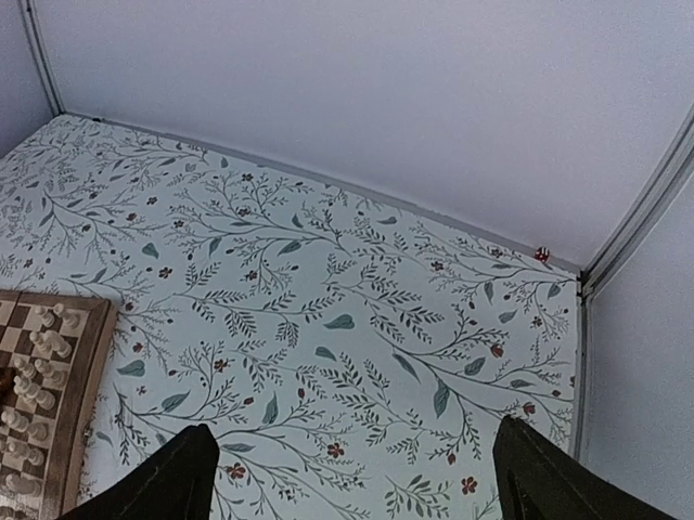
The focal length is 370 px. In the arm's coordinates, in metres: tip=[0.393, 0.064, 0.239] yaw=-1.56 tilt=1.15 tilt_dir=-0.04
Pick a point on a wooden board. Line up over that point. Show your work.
Wooden board: at (66, 419)
Where the gripper would land: (329, 495)
Offset right in the picture ≈ -0.250 m
Offset up in the picture ≈ 0.032 m
Picture right, in the arm's axes = (cos(yaw), sin(yaw)) = (cos(-1.56), sin(-1.56)) = (0.011, -1.000)
Picture up, in the arm's axes = (-sin(yaw), cos(yaw)) = (1.000, 0.011)
Move = offset right × picture right + offset up × picture up = -0.250 × (0.011, -1.000) + 0.032 × (1.000, 0.011) = (0.029, 0.250) m
New position = tip + move = (0.393, 0.064) + (0.029, 0.250) = (0.422, 0.314) m
Length of the move = √(0.029² + 0.250²) = 0.252 m
Lined up before moving (within 0.02 m)? 0.252 ≥ 0.02, so no
